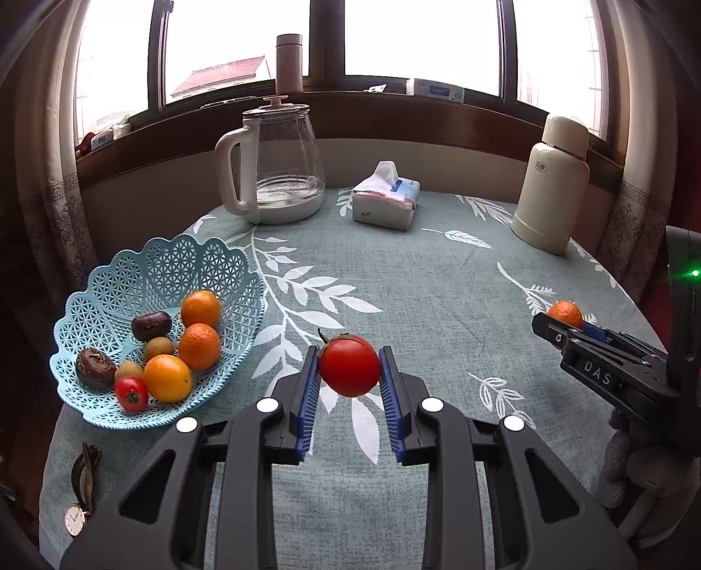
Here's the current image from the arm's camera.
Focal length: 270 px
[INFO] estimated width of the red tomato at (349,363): 2.4 cm.
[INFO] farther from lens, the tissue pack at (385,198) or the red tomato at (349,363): The tissue pack.
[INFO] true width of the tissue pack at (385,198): 10.1 cm.
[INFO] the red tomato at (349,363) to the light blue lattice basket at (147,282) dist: 26.5 cm.
